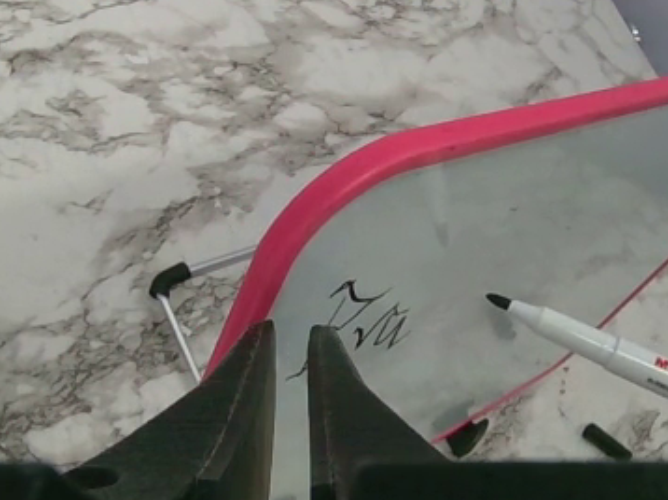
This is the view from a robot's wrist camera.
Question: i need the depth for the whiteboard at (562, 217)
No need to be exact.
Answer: 23 centimetres.

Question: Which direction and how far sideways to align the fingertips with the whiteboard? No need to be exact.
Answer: 8 centimetres right.

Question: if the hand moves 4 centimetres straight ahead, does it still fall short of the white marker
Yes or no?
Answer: No.

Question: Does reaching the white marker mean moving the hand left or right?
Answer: Right.

